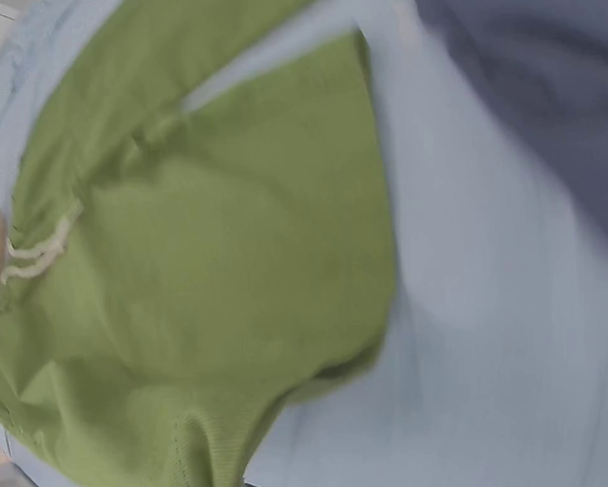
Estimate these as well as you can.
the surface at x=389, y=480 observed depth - 0.11 m
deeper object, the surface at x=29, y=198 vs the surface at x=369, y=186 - The surface at x=29, y=198
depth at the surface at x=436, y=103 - 0.14 m
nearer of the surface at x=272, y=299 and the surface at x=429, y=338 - The surface at x=429, y=338
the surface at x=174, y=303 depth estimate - 0.18 m
